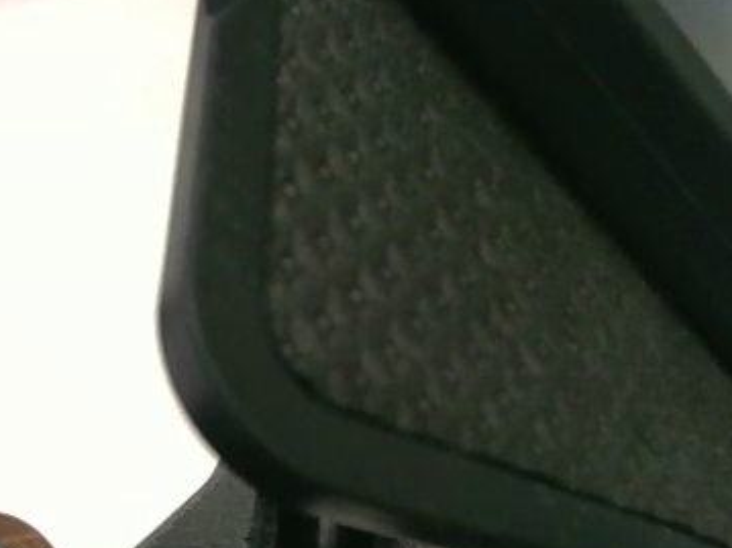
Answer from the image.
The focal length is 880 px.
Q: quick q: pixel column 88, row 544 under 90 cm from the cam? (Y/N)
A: Y
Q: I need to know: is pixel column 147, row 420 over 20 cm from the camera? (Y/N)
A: Y
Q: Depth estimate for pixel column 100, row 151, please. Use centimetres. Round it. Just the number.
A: 43
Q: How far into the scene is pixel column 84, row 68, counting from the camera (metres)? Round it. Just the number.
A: 0.44
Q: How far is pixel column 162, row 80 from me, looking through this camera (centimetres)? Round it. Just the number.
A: 43
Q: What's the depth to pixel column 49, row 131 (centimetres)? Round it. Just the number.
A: 44
